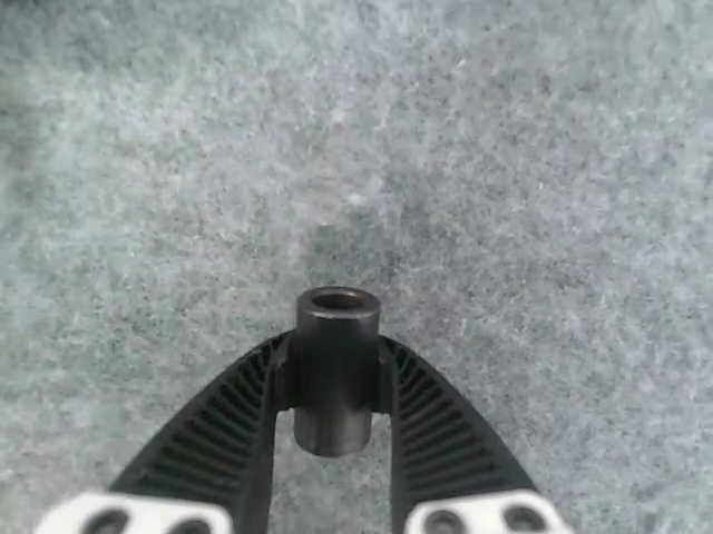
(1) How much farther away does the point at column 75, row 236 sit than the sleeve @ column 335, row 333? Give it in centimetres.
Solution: 2.3 centimetres
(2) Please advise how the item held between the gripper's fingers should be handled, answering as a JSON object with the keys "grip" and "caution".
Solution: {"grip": "Hold it firmly and evenly from both sides.", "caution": "Avoid letting it slip, as its rounded sides may allow it to roll away."}
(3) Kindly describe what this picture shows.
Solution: The picture shows a gripper with two ribbed black fingers holding a dark, hollow cylinder above a mottled grey surface.
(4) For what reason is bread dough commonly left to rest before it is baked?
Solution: Bread dough is left to rest so that the yeast can produce gas and make it rise.
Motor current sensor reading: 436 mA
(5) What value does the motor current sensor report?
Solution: 436 mA
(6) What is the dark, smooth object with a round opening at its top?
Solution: A short cylindrical tube
